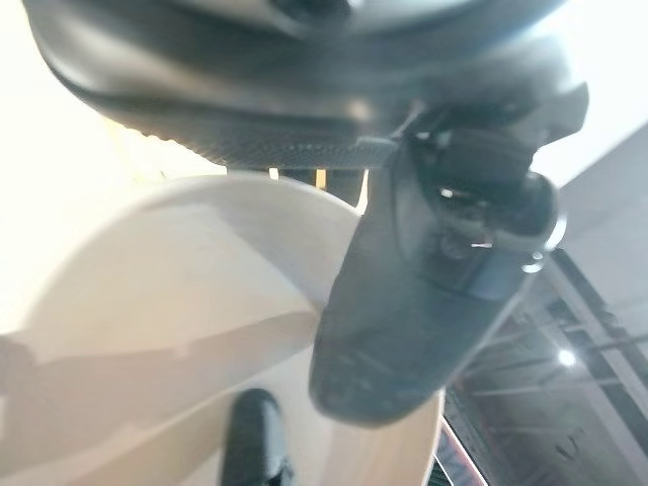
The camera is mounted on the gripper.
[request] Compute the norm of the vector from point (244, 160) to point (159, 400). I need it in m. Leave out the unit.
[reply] 0.100
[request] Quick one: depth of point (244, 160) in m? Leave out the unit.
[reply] 0.080
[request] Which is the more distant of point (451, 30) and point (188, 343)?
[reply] point (188, 343)
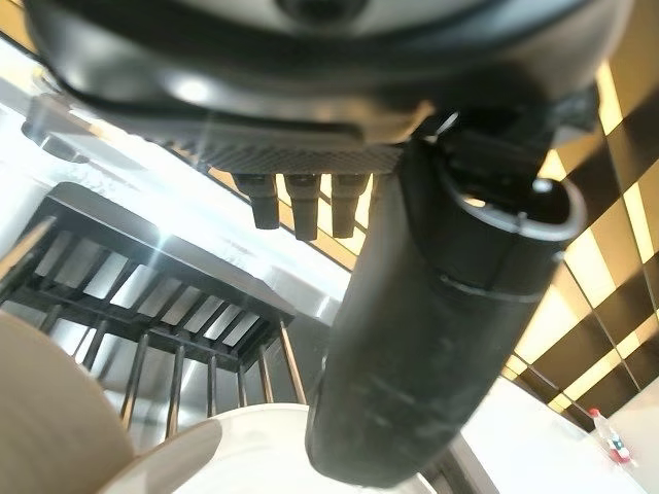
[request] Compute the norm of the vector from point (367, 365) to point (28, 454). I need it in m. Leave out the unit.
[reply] 0.144
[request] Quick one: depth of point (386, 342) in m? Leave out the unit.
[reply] 0.061
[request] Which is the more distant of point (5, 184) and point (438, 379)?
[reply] point (5, 184)
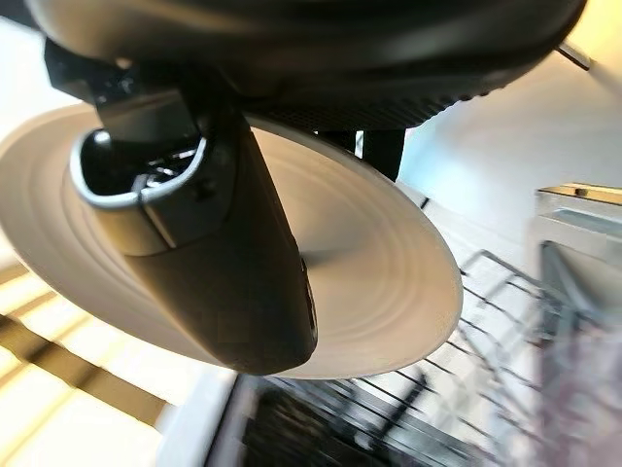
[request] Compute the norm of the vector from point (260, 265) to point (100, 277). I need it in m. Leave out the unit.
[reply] 0.154
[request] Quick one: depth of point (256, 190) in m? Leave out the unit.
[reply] 0.064
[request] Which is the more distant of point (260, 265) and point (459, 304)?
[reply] point (459, 304)
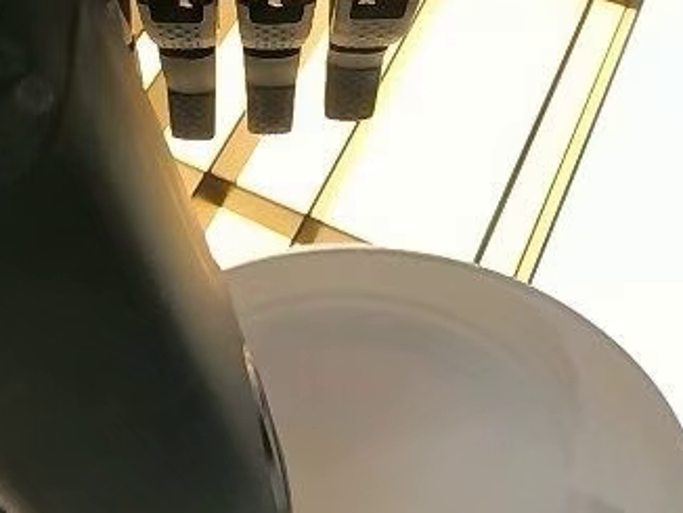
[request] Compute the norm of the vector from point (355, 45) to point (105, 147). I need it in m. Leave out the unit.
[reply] 0.107
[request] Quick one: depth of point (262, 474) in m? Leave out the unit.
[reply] 0.088
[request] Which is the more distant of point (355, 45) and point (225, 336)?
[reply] point (355, 45)
